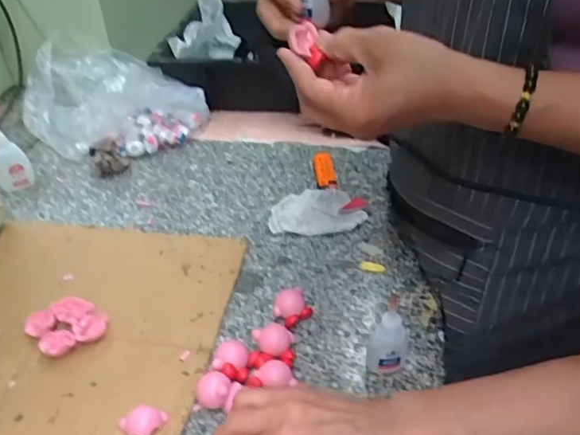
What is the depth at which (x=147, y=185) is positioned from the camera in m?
0.72

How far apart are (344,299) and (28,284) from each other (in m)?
0.34

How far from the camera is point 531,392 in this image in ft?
1.18

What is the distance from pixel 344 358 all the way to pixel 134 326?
20.1 centimetres

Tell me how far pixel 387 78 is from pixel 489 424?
240mm

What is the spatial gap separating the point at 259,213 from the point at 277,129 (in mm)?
187

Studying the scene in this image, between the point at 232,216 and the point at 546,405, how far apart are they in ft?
1.33

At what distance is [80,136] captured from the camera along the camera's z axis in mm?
756

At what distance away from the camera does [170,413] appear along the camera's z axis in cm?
42.7

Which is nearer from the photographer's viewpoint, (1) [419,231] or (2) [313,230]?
(1) [419,231]

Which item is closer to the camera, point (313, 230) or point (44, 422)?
point (44, 422)

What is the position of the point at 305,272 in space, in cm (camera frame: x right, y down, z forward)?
(1.7, 5.9, 56.5)

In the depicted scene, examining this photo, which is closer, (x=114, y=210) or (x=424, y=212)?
(x=424, y=212)

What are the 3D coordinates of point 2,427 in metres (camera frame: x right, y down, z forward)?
(-0.233, 0.170, 0.425)

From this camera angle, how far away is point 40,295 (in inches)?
21.55

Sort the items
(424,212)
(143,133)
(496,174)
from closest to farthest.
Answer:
(496,174), (424,212), (143,133)

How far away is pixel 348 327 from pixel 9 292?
0.36 meters

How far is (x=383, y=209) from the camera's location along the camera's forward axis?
25.39 inches

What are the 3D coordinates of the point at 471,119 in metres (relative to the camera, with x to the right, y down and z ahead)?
(0.125, -0.067, 0.366)

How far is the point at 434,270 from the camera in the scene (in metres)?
0.52

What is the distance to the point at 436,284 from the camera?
518mm

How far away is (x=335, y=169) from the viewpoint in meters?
0.72

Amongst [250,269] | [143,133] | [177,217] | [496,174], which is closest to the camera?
[496,174]
